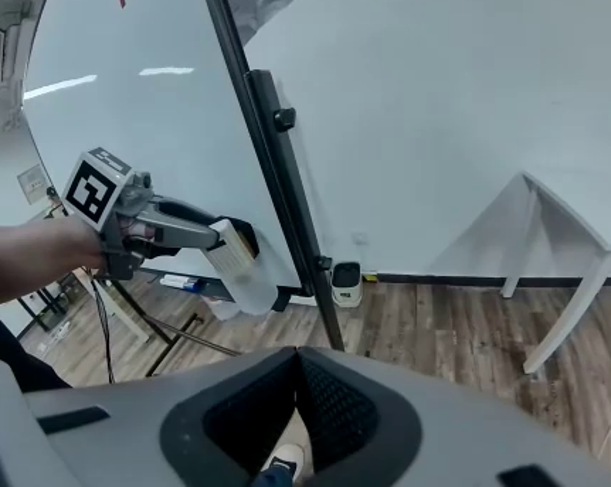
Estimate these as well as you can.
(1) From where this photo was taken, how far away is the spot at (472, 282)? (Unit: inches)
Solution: Looks like 45 inches.
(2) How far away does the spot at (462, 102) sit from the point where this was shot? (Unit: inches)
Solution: 28 inches or so.
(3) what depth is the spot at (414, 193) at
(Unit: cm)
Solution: The camera is 101 centimetres from the spot at (414, 193).
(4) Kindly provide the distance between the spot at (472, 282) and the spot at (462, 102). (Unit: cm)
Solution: Best guess: 102 centimetres.
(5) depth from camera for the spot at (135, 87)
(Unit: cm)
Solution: That's 23 centimetres.
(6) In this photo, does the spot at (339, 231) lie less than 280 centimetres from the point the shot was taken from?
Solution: Yes
